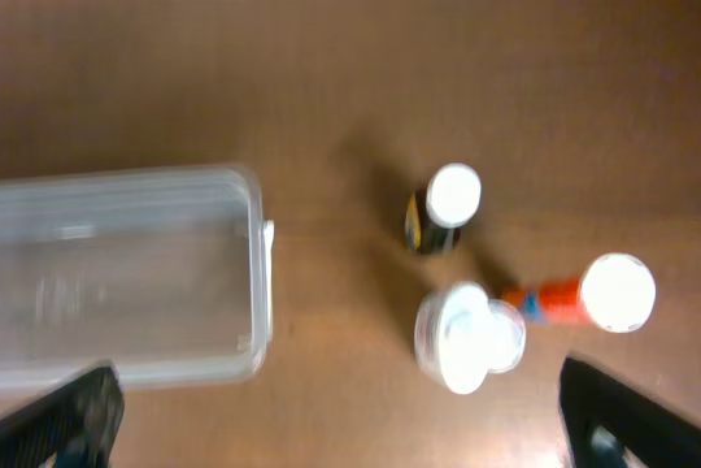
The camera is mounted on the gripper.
The container seen at (x=81, y=271): how far in front of the fingers, along the direction the hand points?
A. 9.9 inches
B. 21.1 inches
=> A
Left of the end effector or right of it, where's the container seen at (x=81, y=271)?
A. right
B. left
=> B
